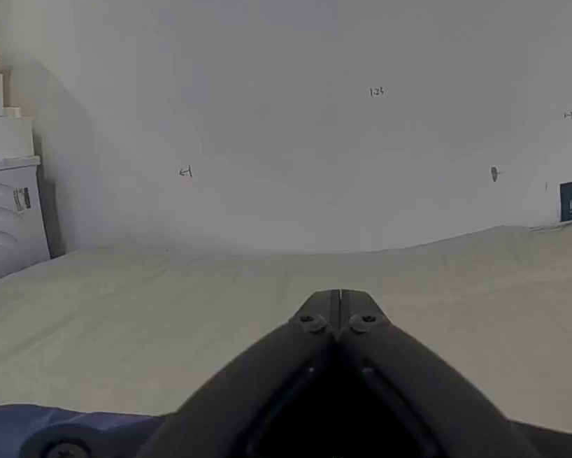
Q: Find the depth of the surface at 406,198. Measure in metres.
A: 1.16 m
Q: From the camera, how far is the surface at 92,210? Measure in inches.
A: 56 in
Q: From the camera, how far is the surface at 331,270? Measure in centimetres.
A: 102 cm
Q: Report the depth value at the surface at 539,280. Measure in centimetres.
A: 71 cm
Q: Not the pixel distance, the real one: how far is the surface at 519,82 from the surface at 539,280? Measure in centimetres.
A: 65 cm
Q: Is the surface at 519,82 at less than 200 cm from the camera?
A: Yes
